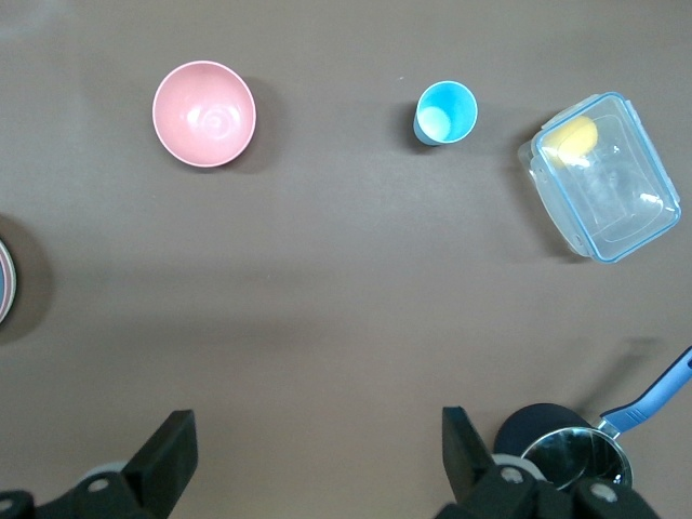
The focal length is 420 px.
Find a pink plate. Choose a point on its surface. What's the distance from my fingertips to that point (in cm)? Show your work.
Where the fingertips would meet: at (321, 413), depth ≈ 16.4 cm
Pink plate: at (205, 114), depth ≈ 58.2 cm
Ahead = object depth - fingertip depth = 58.2 - 16.4 = 41.8 cm
Right of the fingertips ≈ -18.9 cm
Down from the fingertips ≈ -26.5 cm
Distance = √(ahead² + right² + down²) = √(41.8² + (-18.9)² + (-26.5)²) = 53.0 cm
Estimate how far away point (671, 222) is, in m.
0.562
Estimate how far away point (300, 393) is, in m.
0.640
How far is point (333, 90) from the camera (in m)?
0.600
